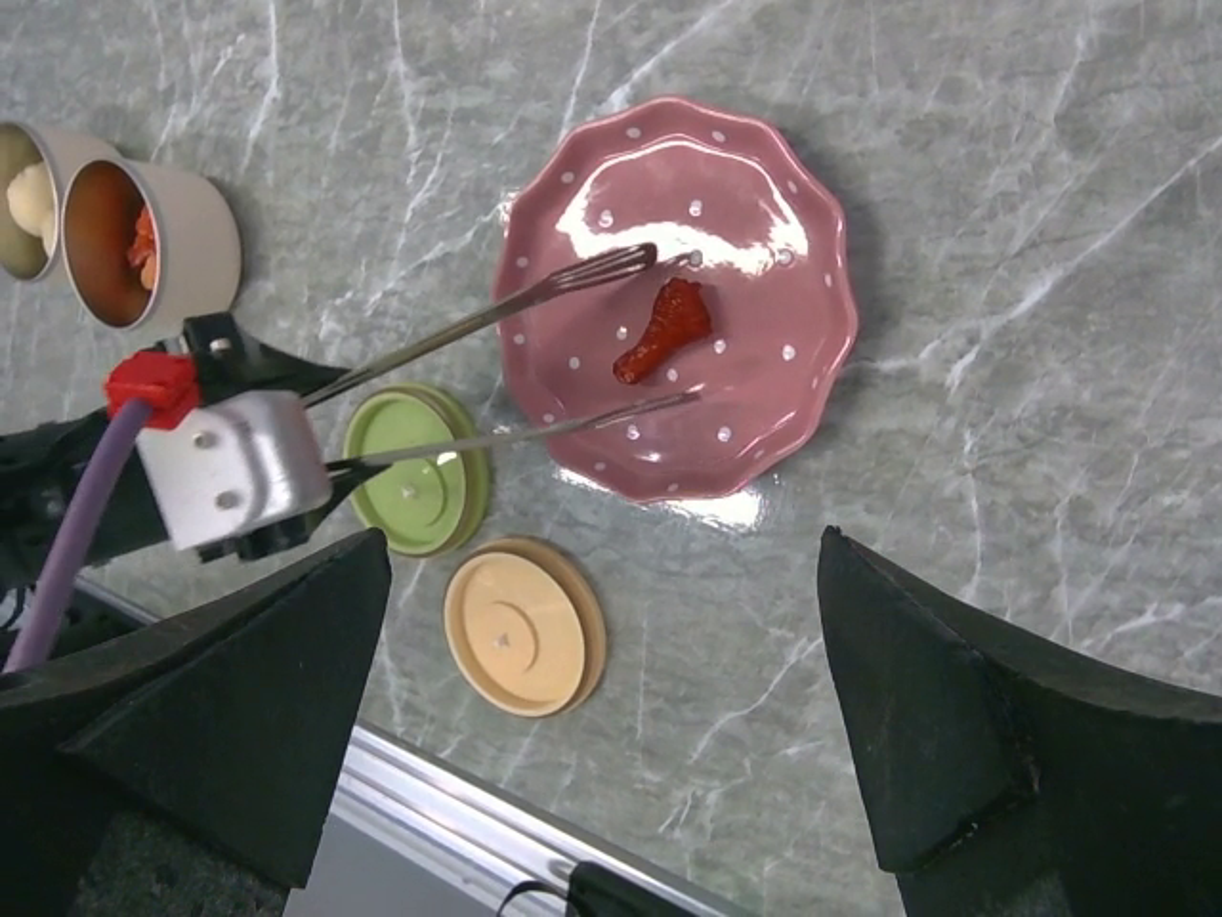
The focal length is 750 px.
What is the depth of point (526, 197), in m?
0.39
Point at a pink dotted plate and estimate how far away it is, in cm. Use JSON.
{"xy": [676, 172], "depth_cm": 36.8}
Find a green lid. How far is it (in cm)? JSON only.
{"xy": [426, 501], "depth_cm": 47.9}
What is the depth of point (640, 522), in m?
0.42
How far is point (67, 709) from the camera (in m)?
0.07
